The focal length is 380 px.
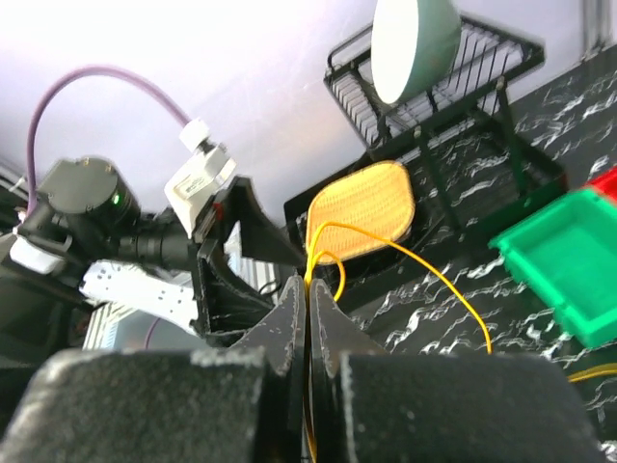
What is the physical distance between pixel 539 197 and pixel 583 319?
0.188m

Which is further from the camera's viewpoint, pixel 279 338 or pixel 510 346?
pixel 510 346

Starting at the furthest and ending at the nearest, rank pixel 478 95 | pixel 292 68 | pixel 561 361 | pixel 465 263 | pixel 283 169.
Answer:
pixel 283 169 > pixel 292 68 > pixel 465 263 > pixel 561 361 > pixel 478 95

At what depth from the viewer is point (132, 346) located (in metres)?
0.849

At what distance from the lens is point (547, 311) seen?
18.29 inches

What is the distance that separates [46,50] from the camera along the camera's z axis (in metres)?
0.580

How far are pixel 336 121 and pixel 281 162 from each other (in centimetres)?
13.9

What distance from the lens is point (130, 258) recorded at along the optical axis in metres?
0.365

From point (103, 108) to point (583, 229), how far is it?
76.5 cm

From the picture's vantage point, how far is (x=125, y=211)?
0.345 metres

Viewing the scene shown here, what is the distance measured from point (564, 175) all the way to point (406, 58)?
0.253 meters

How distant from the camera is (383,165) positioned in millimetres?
701

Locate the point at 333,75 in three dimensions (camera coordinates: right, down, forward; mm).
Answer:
(34, -260, 613)

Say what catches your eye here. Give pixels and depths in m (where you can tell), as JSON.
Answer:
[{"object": "green bin", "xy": [569, 251], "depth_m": 0.488}, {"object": "yellow cable", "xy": [423, 264]}]

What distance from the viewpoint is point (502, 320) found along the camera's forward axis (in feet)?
1.592

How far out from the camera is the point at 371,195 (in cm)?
68.7

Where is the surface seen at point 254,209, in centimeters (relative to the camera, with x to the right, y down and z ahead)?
(-6.2, -2.8, 41.1)

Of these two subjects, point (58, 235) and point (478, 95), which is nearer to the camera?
point (58, 235)
